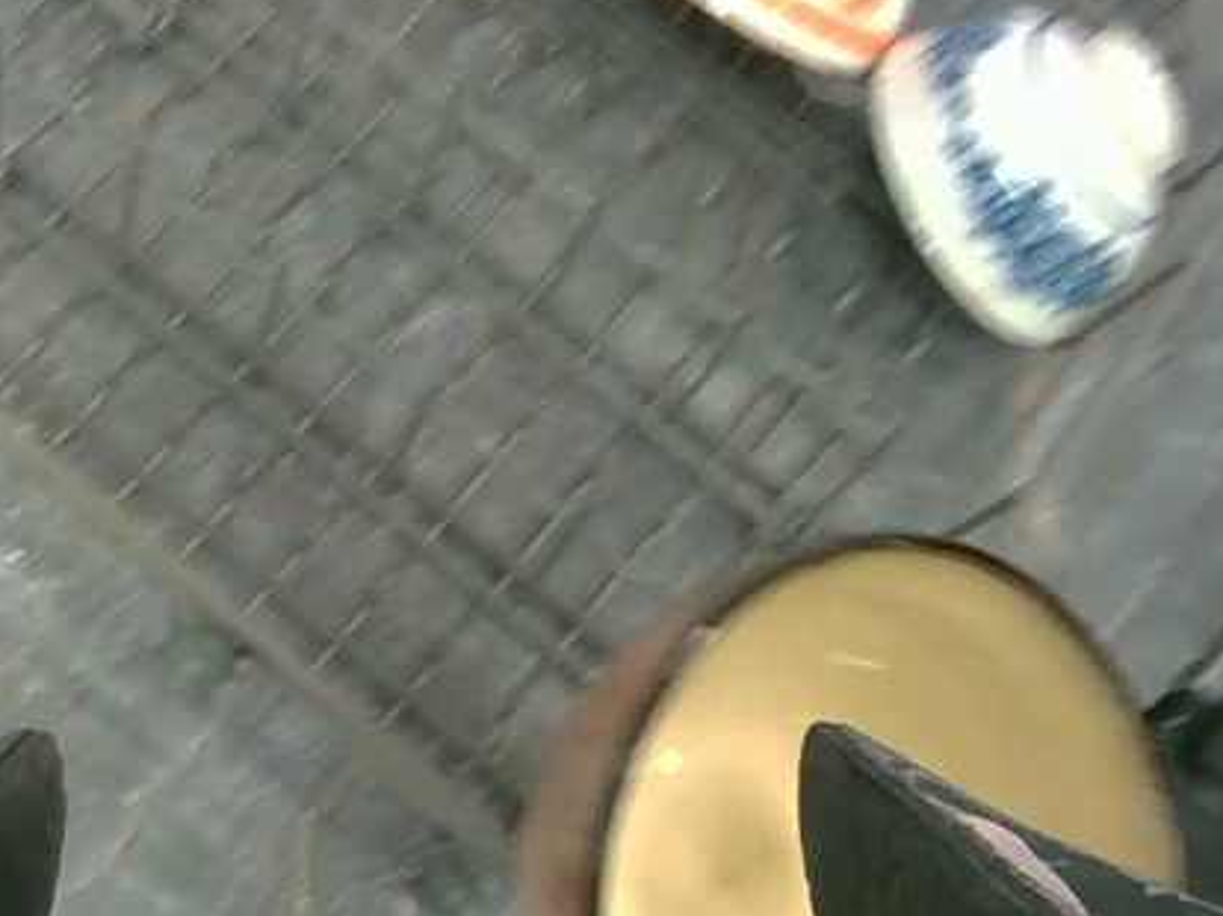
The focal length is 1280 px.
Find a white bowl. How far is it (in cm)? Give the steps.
Location: (1026, 104)
Endpoints: (972, 19), (1110, 297)
Span in pixels = √((1110 - 972)² + (297 - 19)²) = 310 px
True span ≈ 10.0 cm
Depth = focal length · true span / span in pixels = 1280 · 10.0 / 310 = 41.3 cm
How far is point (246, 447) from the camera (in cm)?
43.9
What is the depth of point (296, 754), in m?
0.42
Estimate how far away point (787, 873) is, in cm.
26.6
